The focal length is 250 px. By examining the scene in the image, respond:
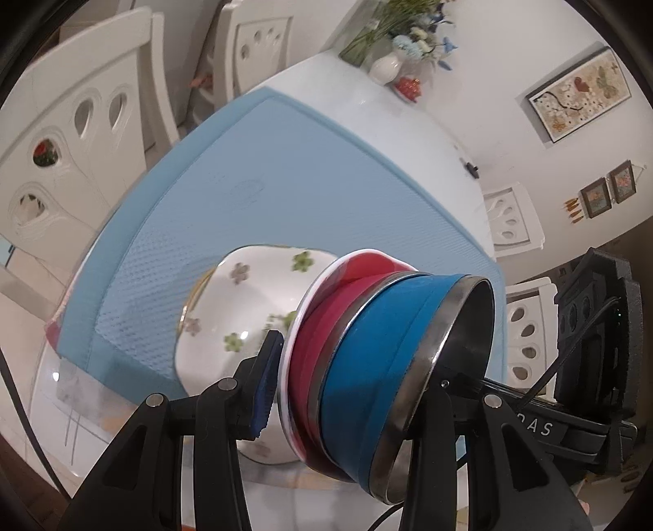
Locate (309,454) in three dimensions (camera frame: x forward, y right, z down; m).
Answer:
(0.088, -0.006, 0.080)

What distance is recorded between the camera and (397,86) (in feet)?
2.292

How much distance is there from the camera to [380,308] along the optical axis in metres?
0.090

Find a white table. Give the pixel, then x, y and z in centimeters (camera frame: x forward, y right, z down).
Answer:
(412,134), at (62.5, 26.1, -40.6)

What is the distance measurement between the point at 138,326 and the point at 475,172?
1074 mm

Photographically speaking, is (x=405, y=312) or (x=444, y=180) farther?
(x=444, y=180)

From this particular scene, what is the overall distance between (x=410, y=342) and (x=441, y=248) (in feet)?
1.380

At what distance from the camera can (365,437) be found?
2.62 inches

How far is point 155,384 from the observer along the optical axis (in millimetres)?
162

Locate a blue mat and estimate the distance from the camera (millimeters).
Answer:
(286,195), 300 millimeters

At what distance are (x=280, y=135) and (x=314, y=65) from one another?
0.464m

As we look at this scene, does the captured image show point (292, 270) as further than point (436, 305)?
Yes

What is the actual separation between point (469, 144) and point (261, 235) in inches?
41.20

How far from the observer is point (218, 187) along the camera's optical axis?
0.257 m

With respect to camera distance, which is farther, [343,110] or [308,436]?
[343,110]

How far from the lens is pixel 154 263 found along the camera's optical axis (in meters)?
0.197

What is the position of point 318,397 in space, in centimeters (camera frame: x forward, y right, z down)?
(8.5, -0.2, 4.6)

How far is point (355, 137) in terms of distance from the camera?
42.1cm

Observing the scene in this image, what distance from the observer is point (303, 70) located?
1.662ft
